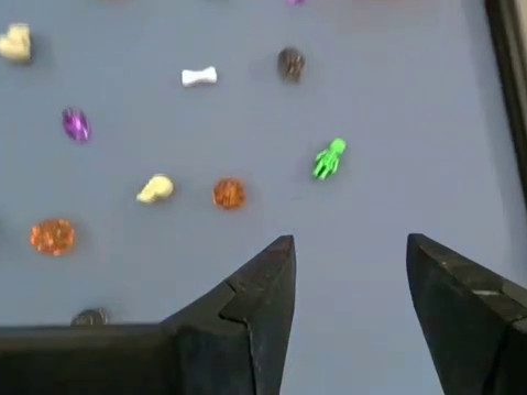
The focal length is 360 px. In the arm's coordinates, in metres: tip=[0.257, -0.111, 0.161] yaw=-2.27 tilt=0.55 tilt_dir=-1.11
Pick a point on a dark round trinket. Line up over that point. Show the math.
Dark round trinket: at (291, 58)
Where the gripper would land: (276, 249)
Error right in the image ≈ 0.005 m
Error up in the image ≈ 0.146 m
Image right, in the arm's axes = (cos(yaw), sin(yaw)) = (cos(-2.27), sin(-2.27)) = (-0.644, -0.765)
Image up, in the arm's axes = (-sin(yaw), cos(yaw)) = (0.765, -0.644)
Move = error right · image right + error up · image up = 0.005 · (-0.644, -0.765) + 0.146 · (0.765, -0.644) = (0.108, -0.098) m
Goal = tip + move = (0.257, -0.111) + (0.108, -0.098) = (0.365, -0.209) m
Length of the move = √(0.108² + (-0.098)²) = 0.146 m
Lined up already (within 0.02 m)? 0.146 ≥ 0.02, so no
